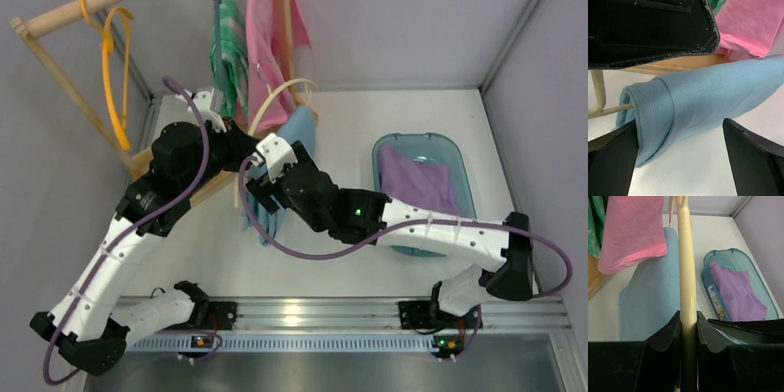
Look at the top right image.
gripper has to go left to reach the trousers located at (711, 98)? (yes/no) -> No
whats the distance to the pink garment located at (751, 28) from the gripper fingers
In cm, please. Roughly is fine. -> Around 16 cm
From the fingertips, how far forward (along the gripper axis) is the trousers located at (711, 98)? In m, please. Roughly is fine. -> Around 0.02 m
